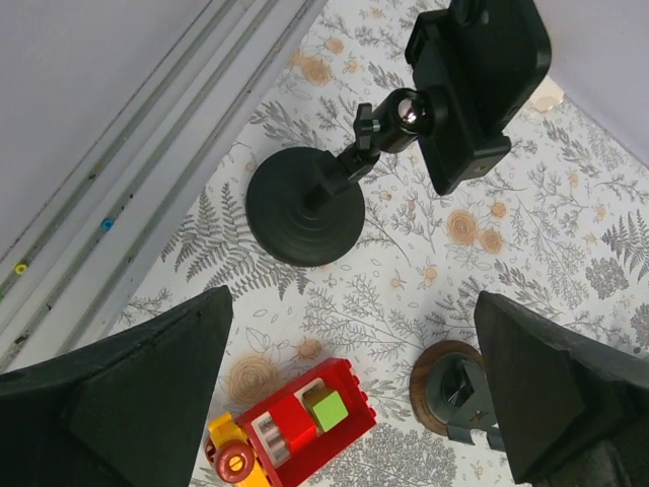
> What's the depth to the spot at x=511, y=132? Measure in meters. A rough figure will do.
Maybe 0.51 m.
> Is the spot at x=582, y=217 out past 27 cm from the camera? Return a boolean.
True
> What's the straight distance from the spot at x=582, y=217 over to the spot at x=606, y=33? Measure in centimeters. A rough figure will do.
Close to 21 cm.
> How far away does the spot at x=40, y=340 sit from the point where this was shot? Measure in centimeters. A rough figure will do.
35 cm from the camera.
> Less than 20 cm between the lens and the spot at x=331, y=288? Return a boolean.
False
